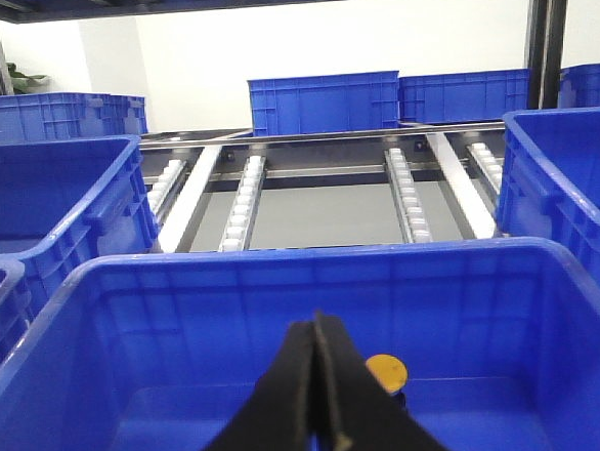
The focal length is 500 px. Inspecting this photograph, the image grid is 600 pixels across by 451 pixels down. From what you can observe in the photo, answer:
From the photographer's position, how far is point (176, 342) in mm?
503

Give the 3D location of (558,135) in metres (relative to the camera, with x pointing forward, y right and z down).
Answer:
(0.736, 0.377, -0.131)

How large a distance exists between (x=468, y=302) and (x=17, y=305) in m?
0.40

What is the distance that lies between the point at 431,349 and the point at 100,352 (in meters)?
0.32

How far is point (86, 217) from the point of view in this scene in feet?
1.88

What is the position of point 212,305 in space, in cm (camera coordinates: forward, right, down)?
(47.9, -8.3, 7.6)

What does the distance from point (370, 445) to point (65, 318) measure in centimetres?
40.7

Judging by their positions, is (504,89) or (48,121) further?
(504,89)

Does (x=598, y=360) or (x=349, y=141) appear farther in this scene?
(x=349, y=141)

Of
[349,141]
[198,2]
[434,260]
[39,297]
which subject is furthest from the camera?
[198,2]

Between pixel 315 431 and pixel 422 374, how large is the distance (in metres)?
0.45

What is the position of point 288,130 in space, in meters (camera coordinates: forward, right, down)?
(1.481, -0.035, -0.279)

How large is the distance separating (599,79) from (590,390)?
1.75 metres

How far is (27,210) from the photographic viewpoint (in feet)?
2.68

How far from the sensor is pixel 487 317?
476 mm

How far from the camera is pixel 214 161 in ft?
3.46

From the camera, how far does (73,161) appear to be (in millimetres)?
773

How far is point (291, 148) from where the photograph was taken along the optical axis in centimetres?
112.2

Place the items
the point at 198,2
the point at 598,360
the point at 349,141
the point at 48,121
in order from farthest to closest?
the point at 198,2
the point at 48,121
the point at 349,141
the point at 598,360

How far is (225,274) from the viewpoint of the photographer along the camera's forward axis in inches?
18.13

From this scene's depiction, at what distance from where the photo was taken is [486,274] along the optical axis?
452 mm

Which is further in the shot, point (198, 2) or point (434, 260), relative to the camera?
point (198, 2)

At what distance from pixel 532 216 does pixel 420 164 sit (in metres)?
0.47
